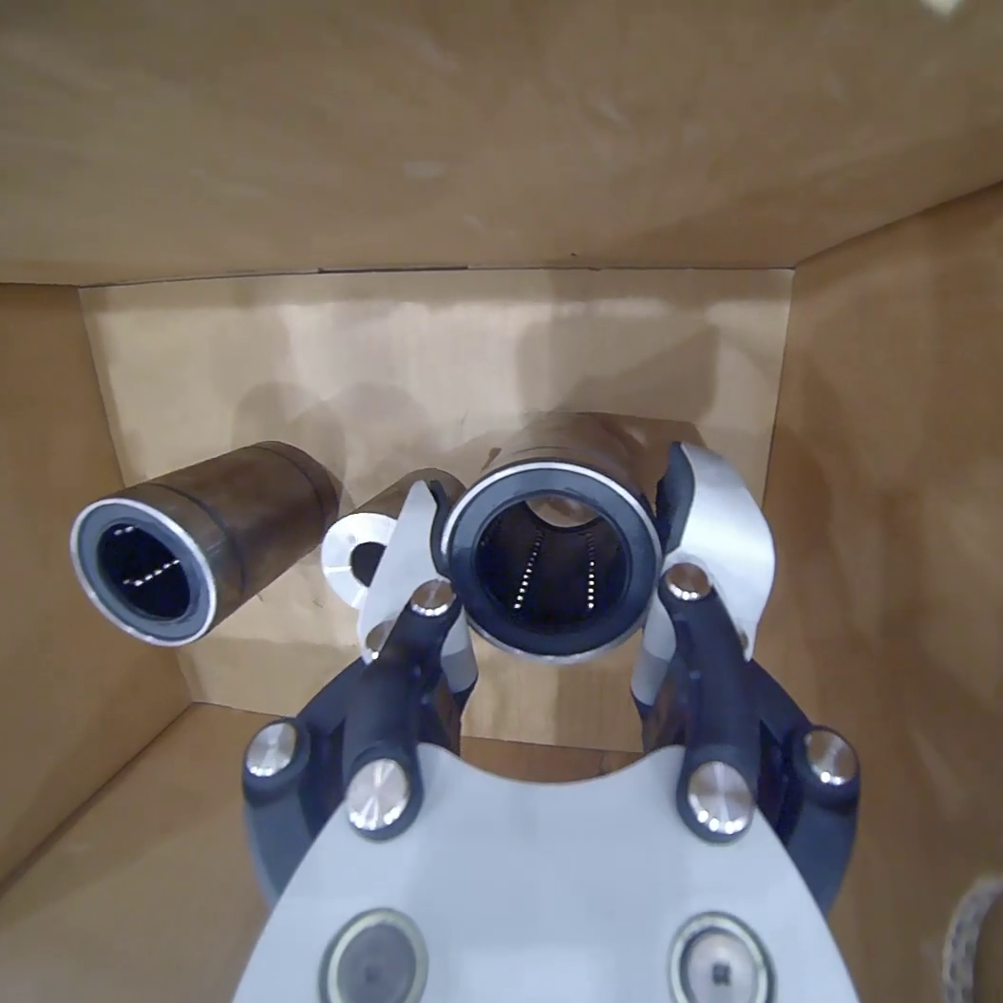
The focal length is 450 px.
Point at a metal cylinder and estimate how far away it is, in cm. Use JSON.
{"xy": [194, 544], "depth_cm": 12.6}
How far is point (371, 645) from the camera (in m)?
0.083
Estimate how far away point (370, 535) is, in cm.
14.1
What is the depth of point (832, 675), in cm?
11.7
